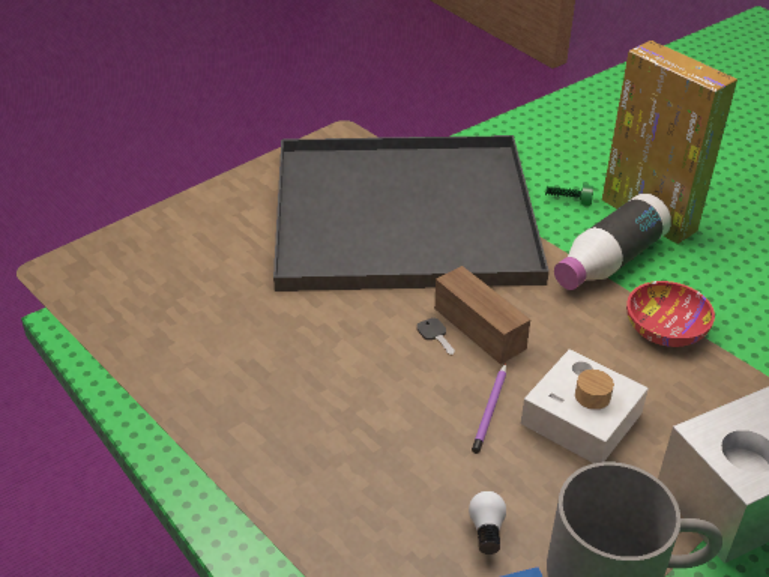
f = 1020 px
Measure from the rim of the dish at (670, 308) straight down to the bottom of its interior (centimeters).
2.1
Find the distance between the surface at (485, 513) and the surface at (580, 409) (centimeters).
13.4
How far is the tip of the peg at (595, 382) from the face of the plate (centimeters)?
1.7
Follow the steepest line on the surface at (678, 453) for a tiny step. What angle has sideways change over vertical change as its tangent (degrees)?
0
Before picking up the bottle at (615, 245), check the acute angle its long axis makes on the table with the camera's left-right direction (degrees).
44
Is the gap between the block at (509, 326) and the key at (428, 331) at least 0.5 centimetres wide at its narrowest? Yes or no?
Yes
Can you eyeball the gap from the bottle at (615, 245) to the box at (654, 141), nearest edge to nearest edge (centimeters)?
1.1
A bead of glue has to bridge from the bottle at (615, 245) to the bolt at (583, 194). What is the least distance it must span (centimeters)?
4.5
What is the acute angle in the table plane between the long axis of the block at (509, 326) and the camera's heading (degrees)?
38
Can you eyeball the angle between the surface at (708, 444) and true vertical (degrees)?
90
